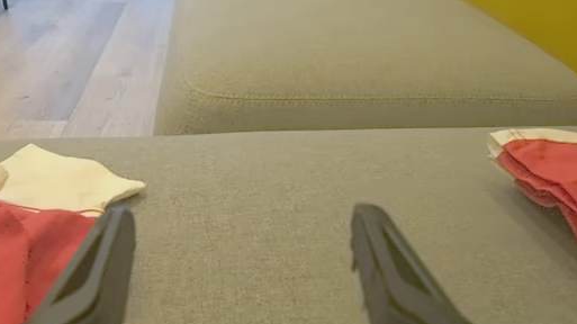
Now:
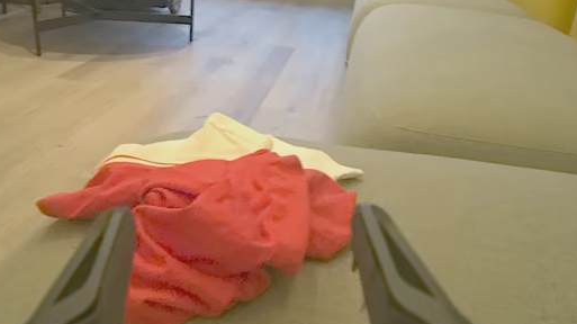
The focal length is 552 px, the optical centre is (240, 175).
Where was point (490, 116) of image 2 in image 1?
[313, 67]
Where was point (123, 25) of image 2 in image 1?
out of view
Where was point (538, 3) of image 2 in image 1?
out of view
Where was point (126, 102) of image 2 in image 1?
out of view
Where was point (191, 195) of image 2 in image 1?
out of view
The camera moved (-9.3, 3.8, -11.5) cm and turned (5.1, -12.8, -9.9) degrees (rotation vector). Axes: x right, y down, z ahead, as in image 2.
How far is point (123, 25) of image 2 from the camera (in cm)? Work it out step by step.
Same point in image 1: out of view, so can't triangulate
Estimated depth ~ 273.6 cm
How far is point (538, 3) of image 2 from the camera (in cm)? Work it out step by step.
Same point in image 1: out of view, so can't triangulate
Estimated depth ~ 183.7 cm
